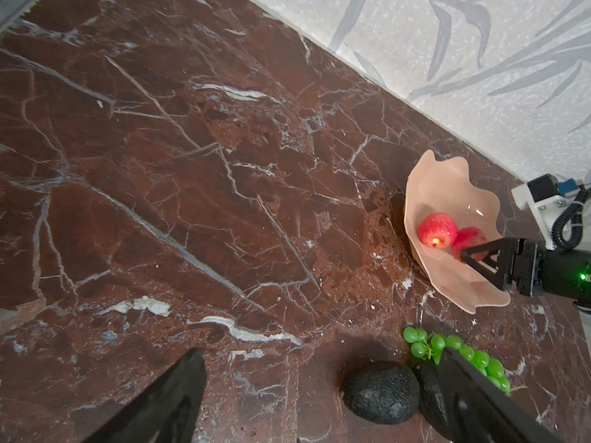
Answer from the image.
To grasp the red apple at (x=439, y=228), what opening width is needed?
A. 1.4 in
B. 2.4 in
B
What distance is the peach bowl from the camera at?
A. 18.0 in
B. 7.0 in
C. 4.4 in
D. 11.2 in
A
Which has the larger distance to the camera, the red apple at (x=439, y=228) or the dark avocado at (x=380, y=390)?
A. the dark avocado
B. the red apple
B
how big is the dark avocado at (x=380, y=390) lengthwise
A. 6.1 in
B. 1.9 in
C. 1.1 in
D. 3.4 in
D
